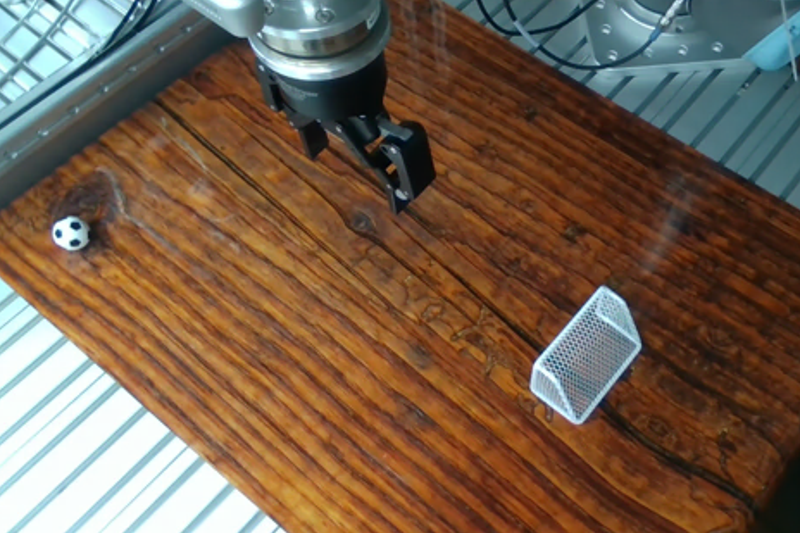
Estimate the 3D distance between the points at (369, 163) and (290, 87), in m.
0.084
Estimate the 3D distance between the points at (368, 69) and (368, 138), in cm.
6.2
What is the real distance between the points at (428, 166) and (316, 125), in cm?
12.1
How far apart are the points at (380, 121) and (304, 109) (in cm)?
5.2
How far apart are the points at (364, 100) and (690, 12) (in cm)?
54.9
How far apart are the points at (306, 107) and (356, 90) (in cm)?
3.7
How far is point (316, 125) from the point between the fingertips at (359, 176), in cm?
5.3
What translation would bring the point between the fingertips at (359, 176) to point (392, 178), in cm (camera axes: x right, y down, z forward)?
3.6, 0.7, -6.3
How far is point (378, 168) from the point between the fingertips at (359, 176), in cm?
7.6
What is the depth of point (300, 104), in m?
0.524
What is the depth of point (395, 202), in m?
0.616
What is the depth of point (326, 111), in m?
0.524
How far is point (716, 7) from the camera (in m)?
0.900
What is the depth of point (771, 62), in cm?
88.6
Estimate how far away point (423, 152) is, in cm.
56.3
